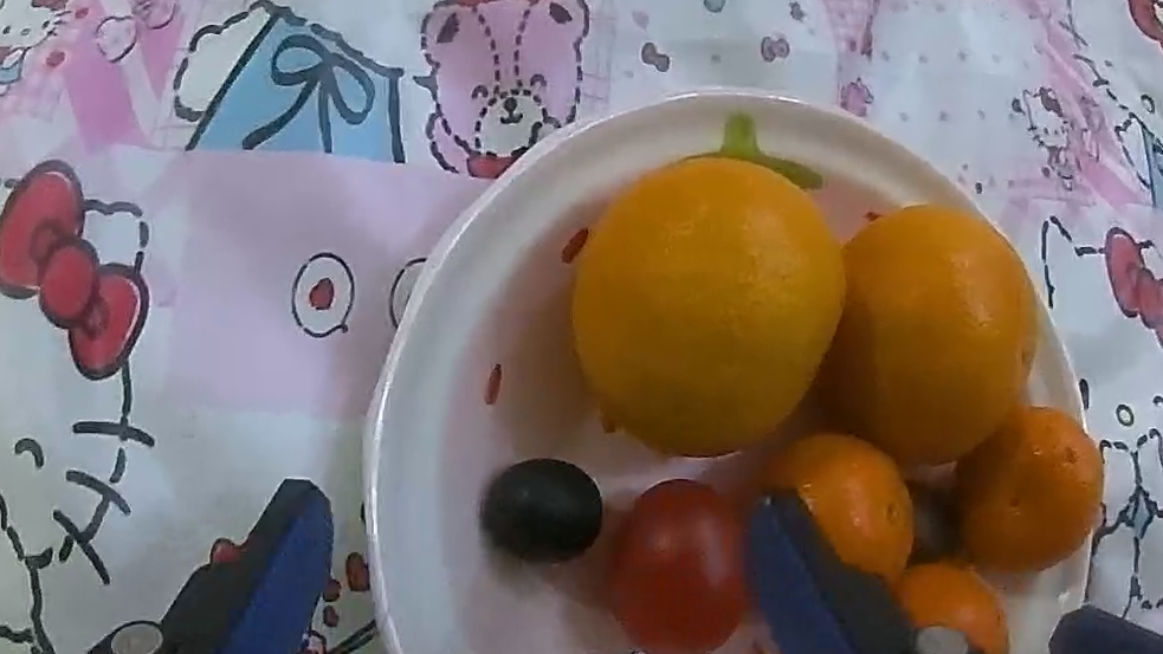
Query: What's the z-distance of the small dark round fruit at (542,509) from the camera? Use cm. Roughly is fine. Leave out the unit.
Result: 15
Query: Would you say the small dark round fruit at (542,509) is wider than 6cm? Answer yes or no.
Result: no
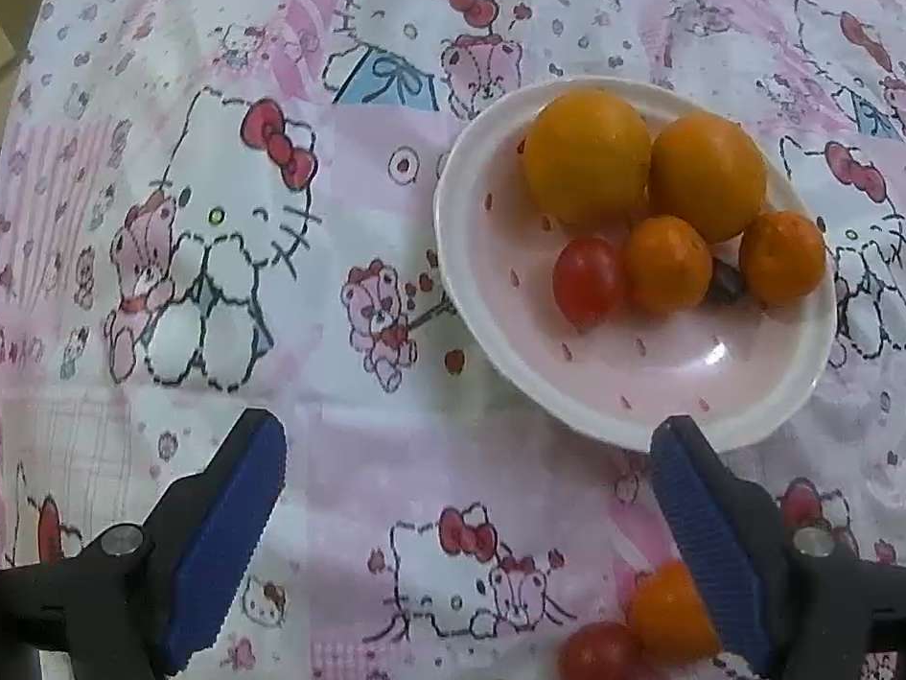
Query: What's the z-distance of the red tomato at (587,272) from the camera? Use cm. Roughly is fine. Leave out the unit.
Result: 24
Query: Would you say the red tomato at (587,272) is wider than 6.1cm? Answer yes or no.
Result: no
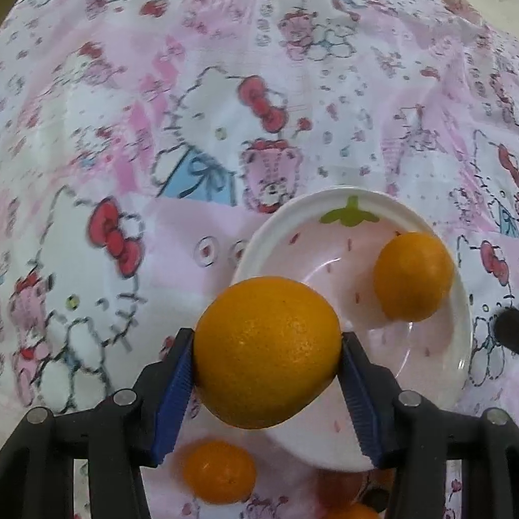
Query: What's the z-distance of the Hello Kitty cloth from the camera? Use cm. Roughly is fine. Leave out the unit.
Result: 21
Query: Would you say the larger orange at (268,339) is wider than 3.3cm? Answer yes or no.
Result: yes
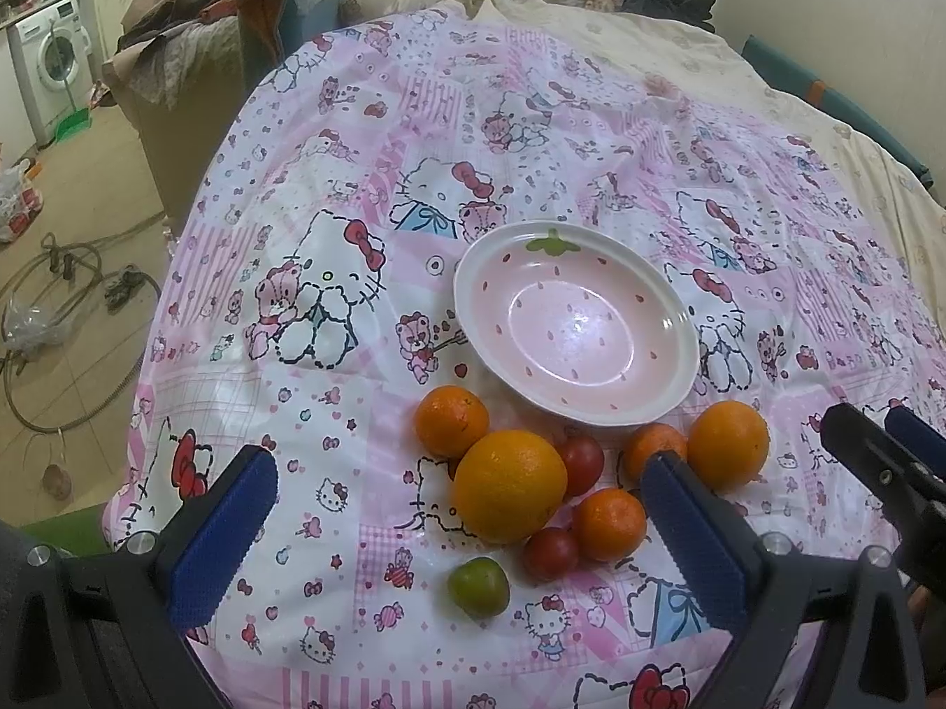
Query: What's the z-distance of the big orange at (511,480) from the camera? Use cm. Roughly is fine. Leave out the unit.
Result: 20
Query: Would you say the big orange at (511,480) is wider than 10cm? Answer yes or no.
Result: no
